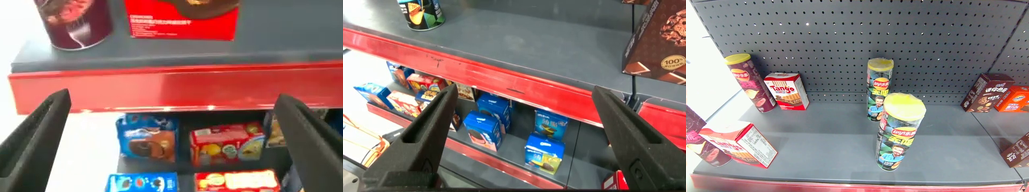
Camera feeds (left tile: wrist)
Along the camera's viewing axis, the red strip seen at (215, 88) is 22.2 cm out.
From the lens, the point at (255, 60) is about 22.0 cm away.
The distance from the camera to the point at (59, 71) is 22.3 cm.
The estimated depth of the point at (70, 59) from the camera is 22.3 cm.
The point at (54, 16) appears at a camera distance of 21.3 cm.
